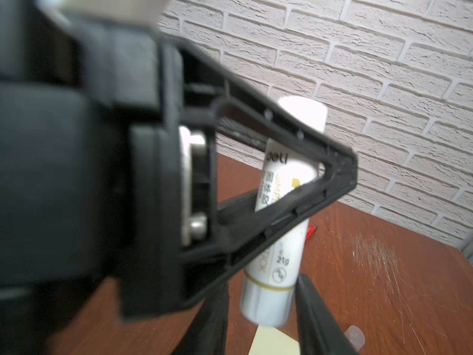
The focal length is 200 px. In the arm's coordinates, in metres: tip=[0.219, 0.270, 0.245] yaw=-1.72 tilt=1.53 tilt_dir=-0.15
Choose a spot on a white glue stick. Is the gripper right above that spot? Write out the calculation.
White glue stick: at (272, 270)
Where the gripper would land: (259, 285)
Offset right in the picture ~ 0.001 m
Offset up in the picture ~ -0.005 m (as if seen from straight overhead; perspective puts the point's pixel above the landing spot)
Picture right, in the arm's axes = (cos(yaw), sin(yaw)) = (cos(-1.72), sin(-1.72)) = (-0.149, -0.989)
Picture up, in the arm's axes = (-sin(yaw), cos(yaw)) = (0.989, -0.149)
Move = offset right * picture right + offset up * picture up = 0.001 * (-0.149, -0.989) + (-0.005) * (0.989, -0.149) = (-0.005, 0.000) m
Target = tip + move = (0.219, 0.270) + (-0.005, 0.000) = (0.214, 0.270) m
Distance to move = sqrt((-0.005)**2 + 0.000**2) = 0.005 m
Lined up (within 0.02 m)? 0.005 < 0.02, so yes
